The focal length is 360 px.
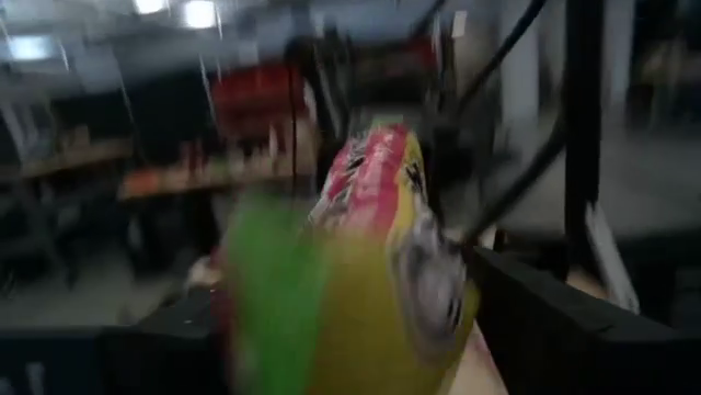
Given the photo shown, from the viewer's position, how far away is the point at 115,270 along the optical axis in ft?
10.082

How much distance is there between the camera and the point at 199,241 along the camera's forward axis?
9.400 feet

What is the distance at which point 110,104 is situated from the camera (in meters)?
3.392

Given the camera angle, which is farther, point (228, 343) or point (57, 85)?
point (57, 85)

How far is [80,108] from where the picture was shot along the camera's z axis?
10.978ft

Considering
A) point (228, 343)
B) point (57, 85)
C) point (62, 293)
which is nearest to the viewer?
point (228, 343)

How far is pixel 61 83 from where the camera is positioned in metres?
3.310

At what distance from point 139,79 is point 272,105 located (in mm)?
1301

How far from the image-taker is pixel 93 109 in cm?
336.5

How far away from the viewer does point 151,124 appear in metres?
3.457

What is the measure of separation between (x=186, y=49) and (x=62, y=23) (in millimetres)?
1073

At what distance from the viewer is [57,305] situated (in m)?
2.613

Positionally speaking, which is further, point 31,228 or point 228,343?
point 31,228

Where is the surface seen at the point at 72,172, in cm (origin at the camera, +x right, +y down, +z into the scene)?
(-249.0, -25.2, 311.6)

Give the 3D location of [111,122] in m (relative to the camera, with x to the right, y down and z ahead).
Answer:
(-2.340, -0.762, 3.396)

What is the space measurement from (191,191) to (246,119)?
104.6cm

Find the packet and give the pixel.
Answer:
[362,263]

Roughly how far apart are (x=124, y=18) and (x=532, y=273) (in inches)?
168.68
